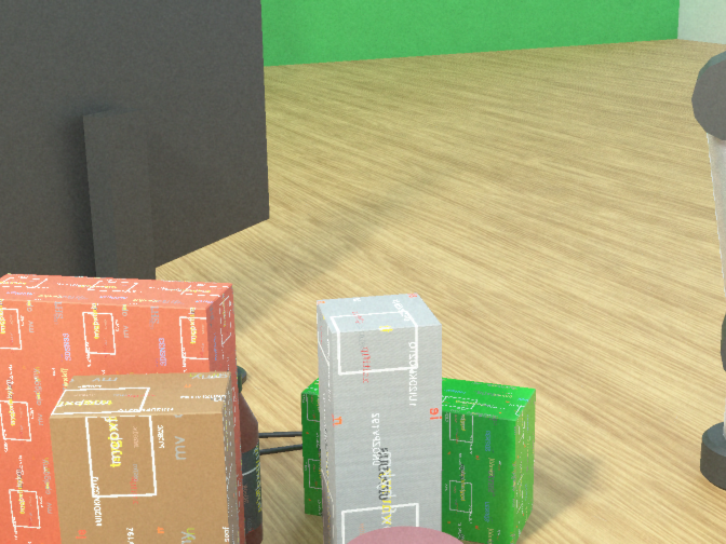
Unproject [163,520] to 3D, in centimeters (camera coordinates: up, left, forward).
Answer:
(-14.6, 11.7, 69.2)

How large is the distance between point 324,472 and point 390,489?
62 millimetres

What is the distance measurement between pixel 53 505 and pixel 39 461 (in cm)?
3.3

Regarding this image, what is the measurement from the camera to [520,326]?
4.349ft

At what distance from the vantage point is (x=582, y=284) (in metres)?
1.477

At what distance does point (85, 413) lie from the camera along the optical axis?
67.5 cm

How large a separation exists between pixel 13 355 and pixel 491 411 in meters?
0.329

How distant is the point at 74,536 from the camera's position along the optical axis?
2.274ft

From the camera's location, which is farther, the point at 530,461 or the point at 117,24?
the point at 117,24

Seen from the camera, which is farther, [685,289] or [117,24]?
[685,289]

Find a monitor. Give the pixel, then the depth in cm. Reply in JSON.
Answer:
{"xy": [67, 141], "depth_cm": 101.5}

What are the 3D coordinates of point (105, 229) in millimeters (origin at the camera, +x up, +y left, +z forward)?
(38, 229, 1049)

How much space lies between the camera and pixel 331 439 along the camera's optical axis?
76.0 centimetres

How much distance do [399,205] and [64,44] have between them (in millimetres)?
969

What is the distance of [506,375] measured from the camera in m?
1.183

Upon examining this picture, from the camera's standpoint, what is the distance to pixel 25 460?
78.7 cm

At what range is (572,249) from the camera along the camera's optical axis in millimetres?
1634
